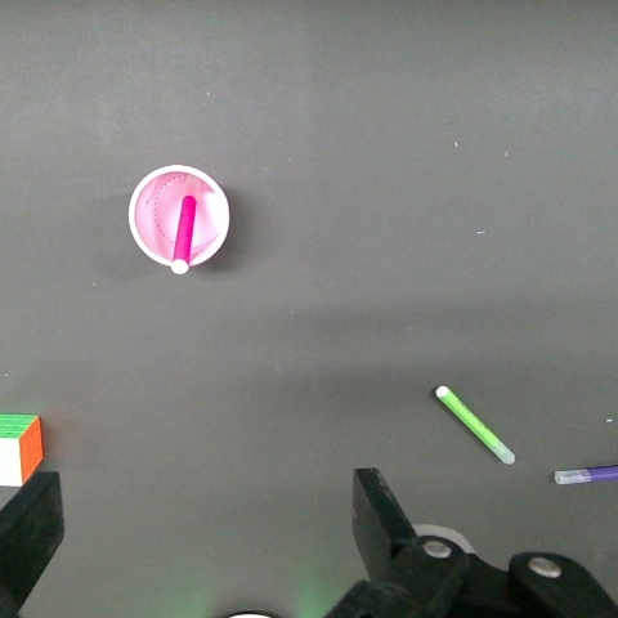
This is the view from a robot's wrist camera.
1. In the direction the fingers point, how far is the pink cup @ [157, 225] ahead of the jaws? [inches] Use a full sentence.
The remaining forward travel before the fingers are even with the pink cup @ [157, 225] is 15.2 inches.
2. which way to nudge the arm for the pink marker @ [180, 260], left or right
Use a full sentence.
To grasp the pink marker @ [180, 260], the jaws have to slide left.
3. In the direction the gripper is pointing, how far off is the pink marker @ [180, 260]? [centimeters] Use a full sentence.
The fingertips would draw level with the pink marker @ [180, 260] after a forward move of 28.5 centimeters.
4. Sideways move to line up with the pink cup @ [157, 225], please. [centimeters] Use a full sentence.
The TCP must translate sideways to align with the pink cup @ [157, 225], by 8.0 centimeters left.
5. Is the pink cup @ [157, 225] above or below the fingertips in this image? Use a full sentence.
The pink cup @ [157, 225] appears above the fingertips in the image.
